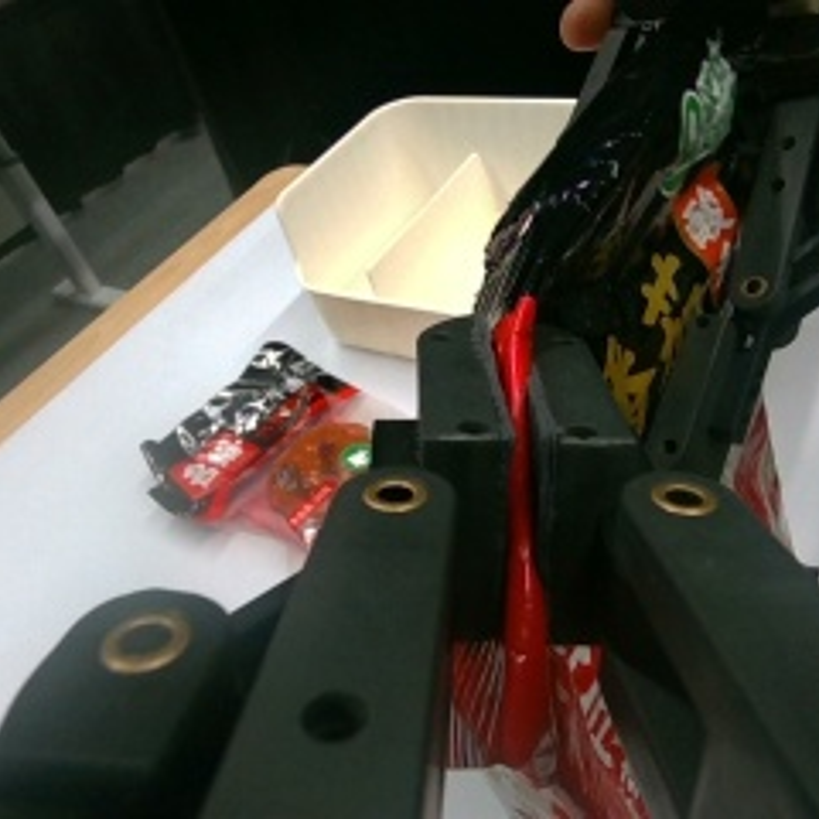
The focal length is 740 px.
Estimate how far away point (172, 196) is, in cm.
223.0
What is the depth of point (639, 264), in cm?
13.2
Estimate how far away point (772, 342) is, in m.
0.15
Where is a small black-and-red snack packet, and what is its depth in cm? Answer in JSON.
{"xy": [284, 397], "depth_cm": 41.0}
